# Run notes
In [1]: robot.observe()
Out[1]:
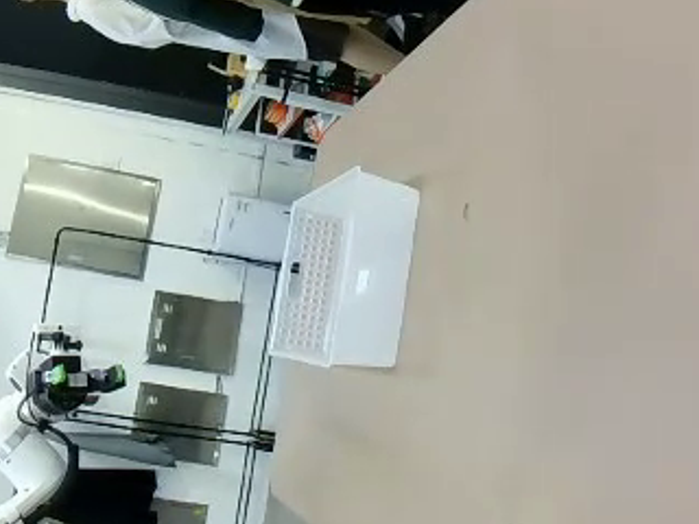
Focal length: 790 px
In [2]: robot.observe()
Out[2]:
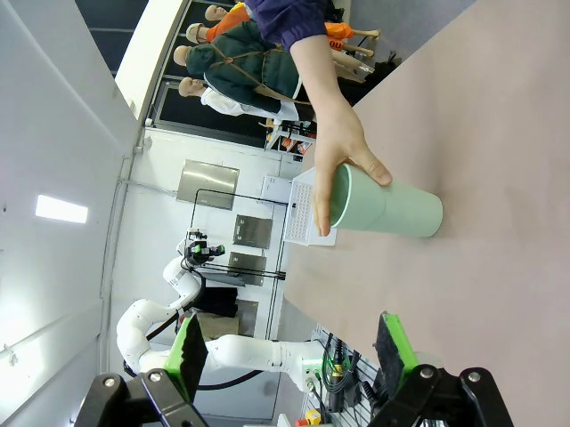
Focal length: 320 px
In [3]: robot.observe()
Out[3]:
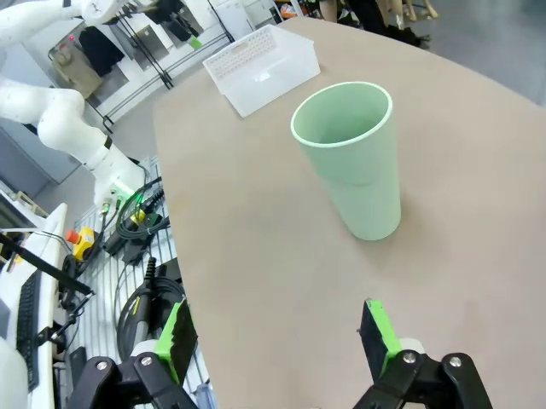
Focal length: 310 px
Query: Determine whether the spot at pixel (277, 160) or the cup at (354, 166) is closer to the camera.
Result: the cup at (354, 166)
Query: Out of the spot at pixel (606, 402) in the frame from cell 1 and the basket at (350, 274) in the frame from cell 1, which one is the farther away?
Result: the basket at (350, 274) in the frame from cell 1
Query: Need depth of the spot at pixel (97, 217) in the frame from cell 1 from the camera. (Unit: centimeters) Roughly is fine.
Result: 423 cm
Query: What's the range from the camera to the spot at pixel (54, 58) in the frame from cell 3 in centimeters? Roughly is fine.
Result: 272 cm
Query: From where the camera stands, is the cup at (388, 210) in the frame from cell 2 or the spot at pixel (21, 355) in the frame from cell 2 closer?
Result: the cup at (388, 210) in the frame from cell 2
